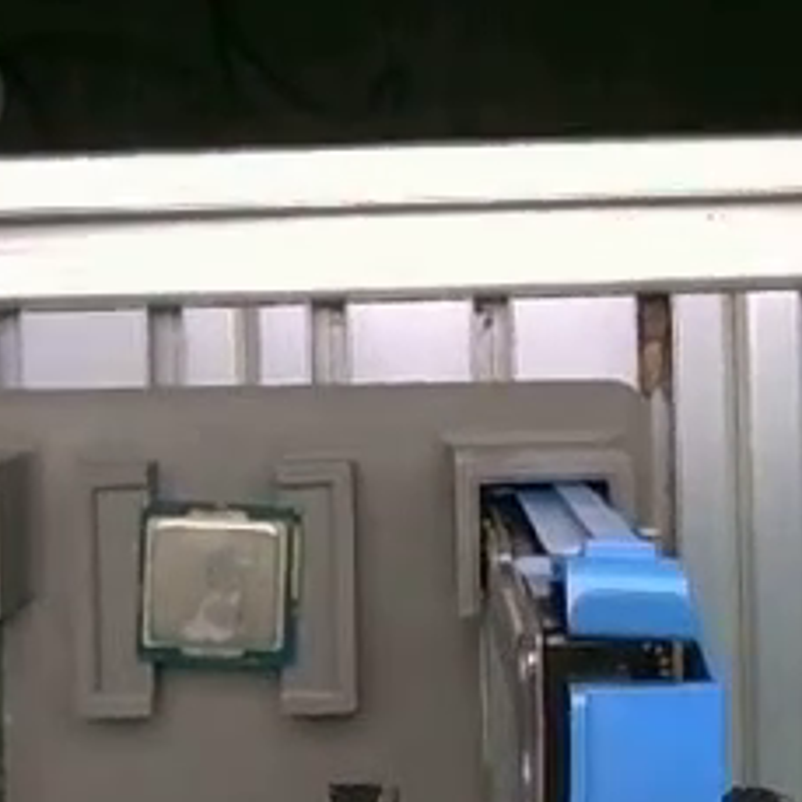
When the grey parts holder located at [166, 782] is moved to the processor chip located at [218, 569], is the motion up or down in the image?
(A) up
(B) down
(A) up
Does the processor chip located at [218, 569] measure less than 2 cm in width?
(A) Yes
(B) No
(B) No
